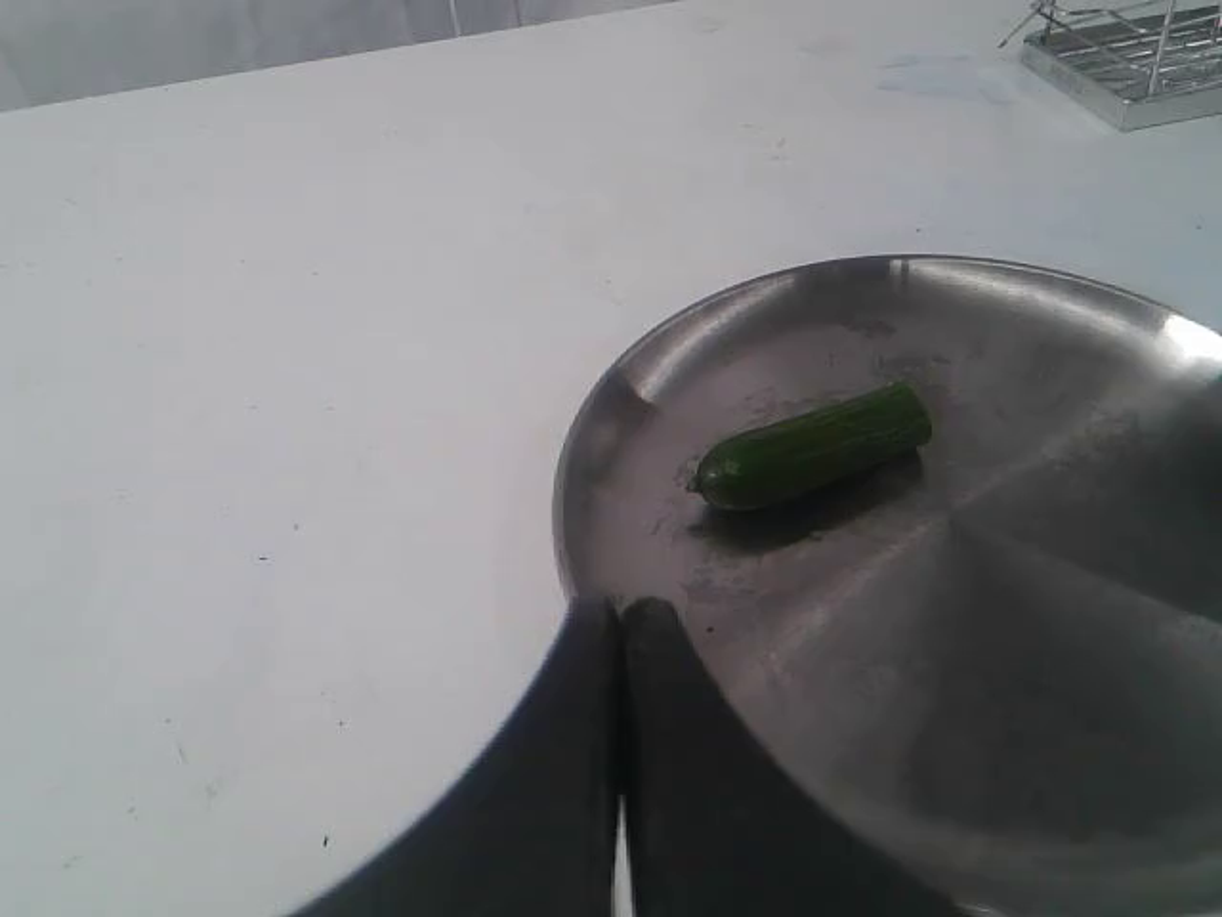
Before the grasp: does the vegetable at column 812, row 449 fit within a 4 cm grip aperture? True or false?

true

